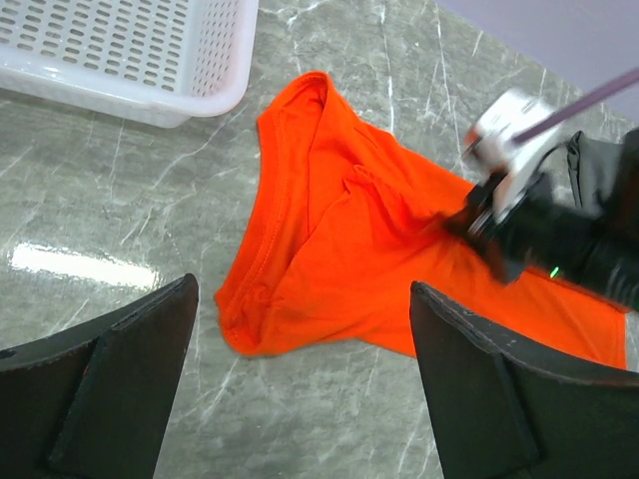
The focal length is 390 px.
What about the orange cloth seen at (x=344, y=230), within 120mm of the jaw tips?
nope
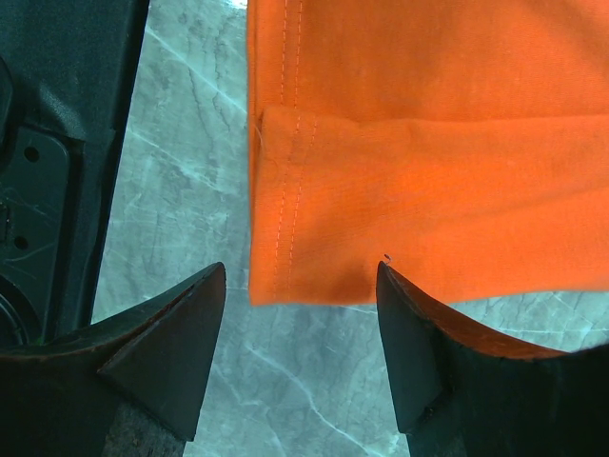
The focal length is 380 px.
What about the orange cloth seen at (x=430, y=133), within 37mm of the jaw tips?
nope
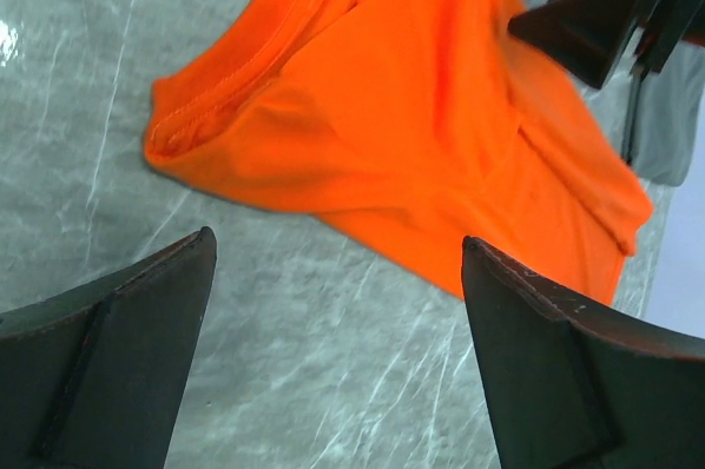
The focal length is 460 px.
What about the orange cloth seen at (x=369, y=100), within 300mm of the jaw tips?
yep
